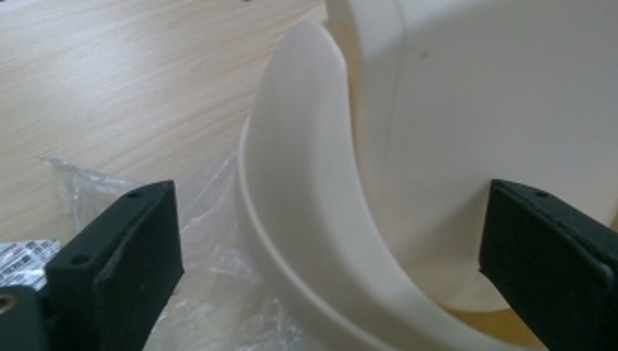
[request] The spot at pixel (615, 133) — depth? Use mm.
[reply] Approximately 120 mm
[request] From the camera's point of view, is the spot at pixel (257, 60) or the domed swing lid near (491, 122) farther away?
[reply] The spot at pixel (257, 60)
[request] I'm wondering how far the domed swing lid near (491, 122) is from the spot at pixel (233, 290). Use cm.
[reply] Approximately 18 cm
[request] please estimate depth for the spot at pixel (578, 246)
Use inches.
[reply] Approximately 3 in
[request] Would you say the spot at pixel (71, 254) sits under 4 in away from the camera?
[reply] Yes
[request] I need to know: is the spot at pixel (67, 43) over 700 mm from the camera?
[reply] No
